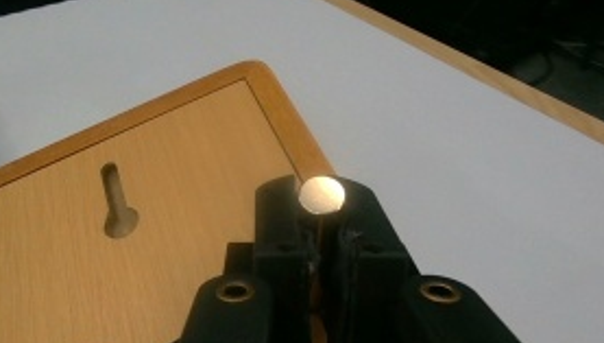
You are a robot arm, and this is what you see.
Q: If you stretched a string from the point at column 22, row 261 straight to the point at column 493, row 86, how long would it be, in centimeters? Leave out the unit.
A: 39.4
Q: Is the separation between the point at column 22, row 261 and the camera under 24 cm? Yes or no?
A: Yes
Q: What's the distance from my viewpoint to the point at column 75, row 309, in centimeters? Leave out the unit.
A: 9.5
